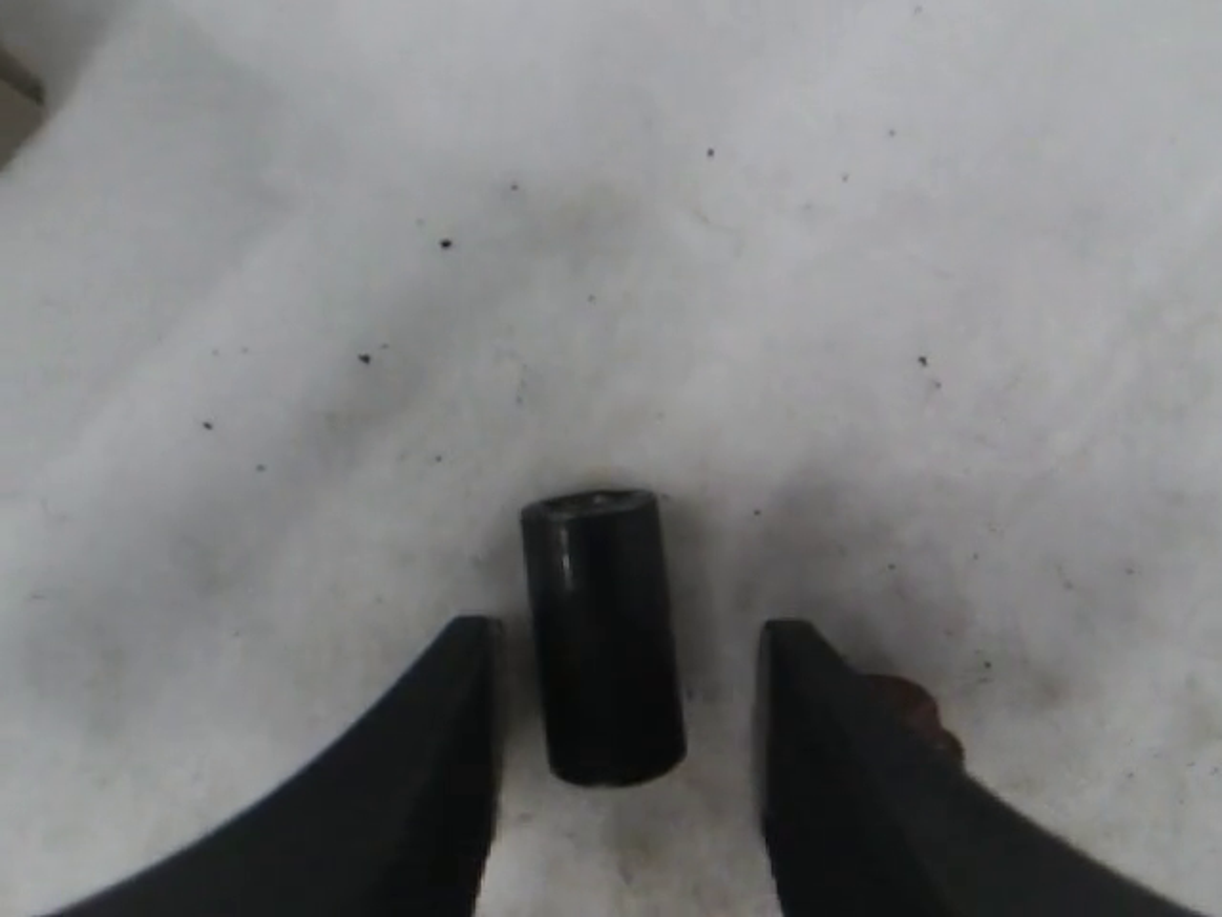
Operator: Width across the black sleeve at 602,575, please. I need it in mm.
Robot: 18 millimetres
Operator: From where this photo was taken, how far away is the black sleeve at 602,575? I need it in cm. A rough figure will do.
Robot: 12 centimetres
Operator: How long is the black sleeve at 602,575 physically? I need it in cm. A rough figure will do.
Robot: 4 centimetres
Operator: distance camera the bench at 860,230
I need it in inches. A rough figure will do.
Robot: 5 inches
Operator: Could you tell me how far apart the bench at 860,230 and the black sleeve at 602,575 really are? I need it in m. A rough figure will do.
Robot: 0.06 metres
